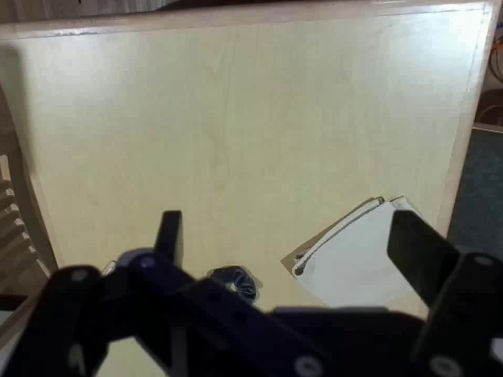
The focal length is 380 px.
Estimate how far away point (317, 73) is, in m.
0.561
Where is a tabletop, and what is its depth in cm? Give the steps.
Location: (219, 131)
Opposite edges: (30, 173), (468, 144)
Span in pixels = √((468 − 30)² + (173 − 144)²) = 439 px
Real span ≈ 73.9 cm
Distance = focal length × real span / span in pixels = 380 × 73.9 / 439 = 64.0 cm
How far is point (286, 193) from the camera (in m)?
0.656
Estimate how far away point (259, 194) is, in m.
0.666
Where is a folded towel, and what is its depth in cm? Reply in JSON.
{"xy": [356, 261], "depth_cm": 68.8}
